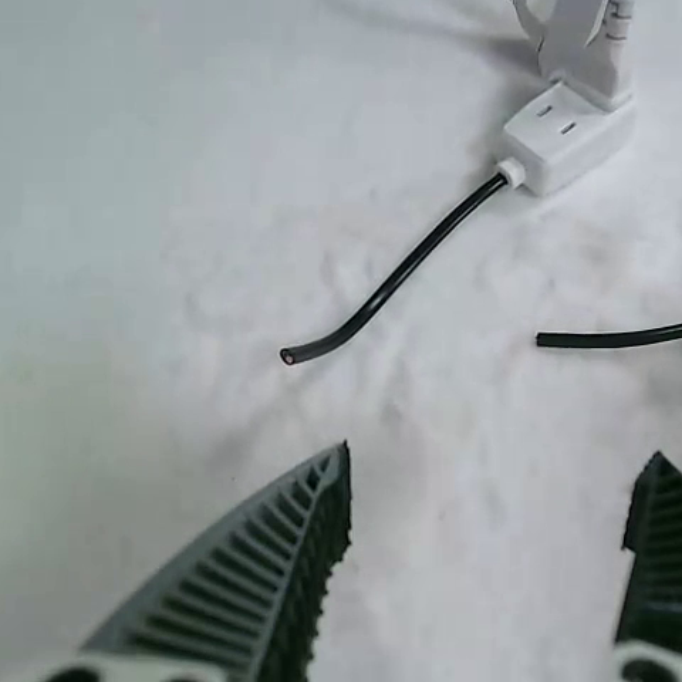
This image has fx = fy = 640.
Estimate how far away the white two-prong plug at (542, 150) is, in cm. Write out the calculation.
Actual size ≈ 4.0 cm
Opposite edges: (507, 178), (599, 106)
Size in the image = √((599 - 507)² + (178 - 106)²) = 117 px
Depth = focal length × actual size / size in the image = 640 × 4.0 / 117 = 21.9 cm
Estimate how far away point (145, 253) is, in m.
0.228
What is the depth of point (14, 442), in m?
0.206
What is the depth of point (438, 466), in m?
0.190
